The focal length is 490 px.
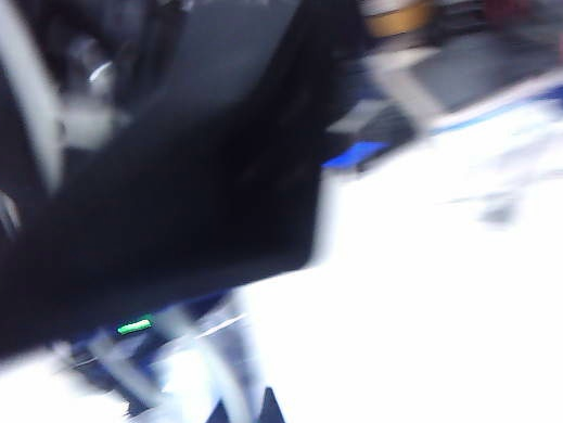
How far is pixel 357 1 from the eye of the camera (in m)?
1.036

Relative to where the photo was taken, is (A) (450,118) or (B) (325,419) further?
(A) (450,118)

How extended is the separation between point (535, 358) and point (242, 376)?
0.974ft

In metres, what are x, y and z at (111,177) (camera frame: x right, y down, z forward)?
(-0.029, -0.006, 0.086)

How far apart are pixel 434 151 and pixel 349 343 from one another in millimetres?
329

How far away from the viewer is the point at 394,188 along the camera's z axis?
683 mm

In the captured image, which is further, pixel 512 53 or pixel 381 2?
pixel 381 2

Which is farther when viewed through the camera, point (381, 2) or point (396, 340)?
point (381, 2)

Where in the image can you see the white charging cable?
[232,386]

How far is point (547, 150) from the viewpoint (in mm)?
607

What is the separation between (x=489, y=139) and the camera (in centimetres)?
64.7

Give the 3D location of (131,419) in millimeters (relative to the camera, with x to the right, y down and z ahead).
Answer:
(-168, 234, 569)

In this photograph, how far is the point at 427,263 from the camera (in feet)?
1.827

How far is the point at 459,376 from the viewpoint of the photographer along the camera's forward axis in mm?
442

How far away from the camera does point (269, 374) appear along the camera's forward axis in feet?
1.755

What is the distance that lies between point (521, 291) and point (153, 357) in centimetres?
41.2

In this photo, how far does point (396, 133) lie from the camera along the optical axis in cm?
75.6

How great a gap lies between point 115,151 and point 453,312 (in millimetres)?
468
